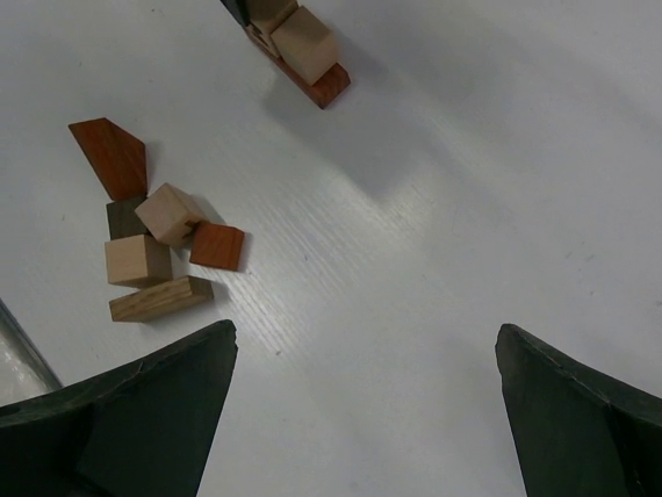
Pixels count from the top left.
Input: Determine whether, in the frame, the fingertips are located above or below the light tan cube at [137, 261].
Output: Below
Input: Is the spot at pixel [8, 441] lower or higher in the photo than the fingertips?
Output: Lower
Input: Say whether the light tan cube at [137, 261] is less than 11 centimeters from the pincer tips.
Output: No
